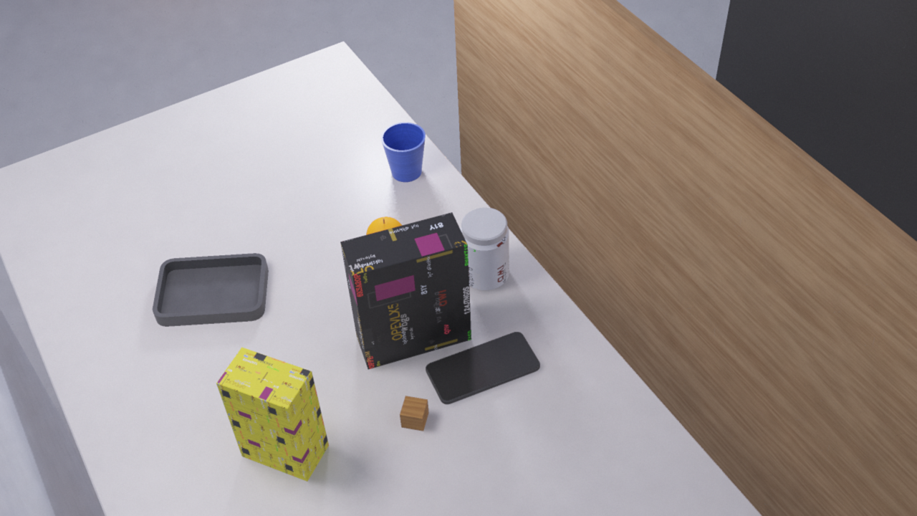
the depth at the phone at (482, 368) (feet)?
4.8 feet
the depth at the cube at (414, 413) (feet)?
4.6 feet
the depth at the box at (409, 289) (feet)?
4.6 feet
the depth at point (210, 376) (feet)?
4.9 feet
